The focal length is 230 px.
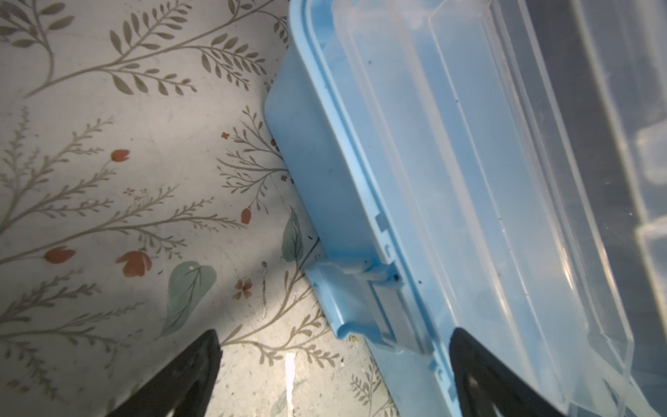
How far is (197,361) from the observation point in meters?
0.08

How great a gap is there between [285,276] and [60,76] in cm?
13.4

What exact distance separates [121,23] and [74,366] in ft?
0.48

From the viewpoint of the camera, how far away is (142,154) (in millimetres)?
113

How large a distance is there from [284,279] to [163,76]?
0.12 m

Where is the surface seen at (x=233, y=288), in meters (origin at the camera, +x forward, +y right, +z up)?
(0.127, -0.054, -0.041)

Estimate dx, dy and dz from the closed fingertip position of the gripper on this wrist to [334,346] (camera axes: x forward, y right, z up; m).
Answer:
(0.061, 0.001, -0.035)

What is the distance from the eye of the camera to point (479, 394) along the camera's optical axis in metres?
0.08

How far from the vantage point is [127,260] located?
10.5 cm

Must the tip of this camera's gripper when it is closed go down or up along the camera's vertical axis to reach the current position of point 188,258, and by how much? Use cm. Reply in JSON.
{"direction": "up", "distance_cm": 2.7}

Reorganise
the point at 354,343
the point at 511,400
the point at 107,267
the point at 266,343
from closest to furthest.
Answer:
the point at 511,400
the point at 107,267
the point at 266,343
the point at 354,343

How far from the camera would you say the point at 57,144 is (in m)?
0.10

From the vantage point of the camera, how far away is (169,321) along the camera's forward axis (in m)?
0.11

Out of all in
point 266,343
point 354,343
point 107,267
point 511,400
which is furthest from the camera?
point 354,343

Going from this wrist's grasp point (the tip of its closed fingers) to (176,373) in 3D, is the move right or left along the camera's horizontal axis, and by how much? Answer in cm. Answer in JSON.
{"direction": "left", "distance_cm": 4.7}

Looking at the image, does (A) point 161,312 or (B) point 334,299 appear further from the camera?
(B) point 334,299

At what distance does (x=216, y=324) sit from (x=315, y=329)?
0.06 meters

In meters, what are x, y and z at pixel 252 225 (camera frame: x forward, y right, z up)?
(0.137, -0.048, -0.009)

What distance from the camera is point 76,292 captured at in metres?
0.10

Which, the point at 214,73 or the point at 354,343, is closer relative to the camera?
the point at 214,73

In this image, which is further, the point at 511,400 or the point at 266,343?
the point at 266,343

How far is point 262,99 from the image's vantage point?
0.491ft

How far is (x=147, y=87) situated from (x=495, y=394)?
0.18 meters

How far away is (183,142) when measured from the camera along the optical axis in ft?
0.41

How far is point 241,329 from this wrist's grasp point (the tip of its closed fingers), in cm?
6.0

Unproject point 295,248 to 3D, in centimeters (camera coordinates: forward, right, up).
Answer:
(14.9, -2.5, -2.4)

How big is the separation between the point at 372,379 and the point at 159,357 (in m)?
0.13
